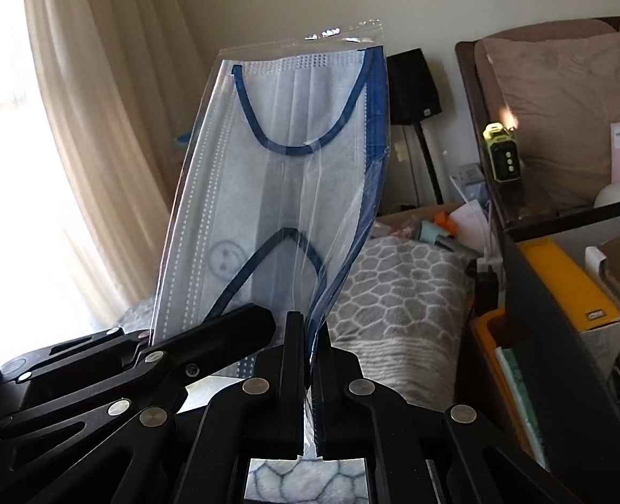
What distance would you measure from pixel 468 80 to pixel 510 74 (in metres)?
0.21

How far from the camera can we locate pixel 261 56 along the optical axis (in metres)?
0.16

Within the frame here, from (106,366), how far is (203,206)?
7.9 cm

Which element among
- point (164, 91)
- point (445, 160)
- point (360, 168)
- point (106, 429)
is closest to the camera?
point (106, 429)

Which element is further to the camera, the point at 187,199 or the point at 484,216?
the point at 484,216

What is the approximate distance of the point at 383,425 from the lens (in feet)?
0.21

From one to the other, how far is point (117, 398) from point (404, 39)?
121.9cm

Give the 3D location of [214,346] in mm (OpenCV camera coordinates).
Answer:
(-34, 34, 112)

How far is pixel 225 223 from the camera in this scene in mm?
136

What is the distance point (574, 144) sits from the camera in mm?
596

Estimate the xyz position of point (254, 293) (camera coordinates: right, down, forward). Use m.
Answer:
(-0.022, 0.017, 0.131)

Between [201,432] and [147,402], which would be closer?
[201,432]

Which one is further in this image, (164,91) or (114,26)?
(164,91)

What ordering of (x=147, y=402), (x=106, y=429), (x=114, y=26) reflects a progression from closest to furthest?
1. (x=106, y=429)
2. (x=147, y=402)
3. (x=114, y=26)

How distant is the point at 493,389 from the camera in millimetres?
238

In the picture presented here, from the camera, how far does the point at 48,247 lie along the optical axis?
0.59 m

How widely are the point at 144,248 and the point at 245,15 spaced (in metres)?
0.95

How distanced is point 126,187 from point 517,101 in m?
1.06

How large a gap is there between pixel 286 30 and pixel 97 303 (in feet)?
3.60

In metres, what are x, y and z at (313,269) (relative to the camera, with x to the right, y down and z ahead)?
(0.002, 0.007, 0.133)

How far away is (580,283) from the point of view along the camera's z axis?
0.17 m

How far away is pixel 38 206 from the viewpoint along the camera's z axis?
56.9 cm

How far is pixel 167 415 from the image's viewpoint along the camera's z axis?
6.6cm
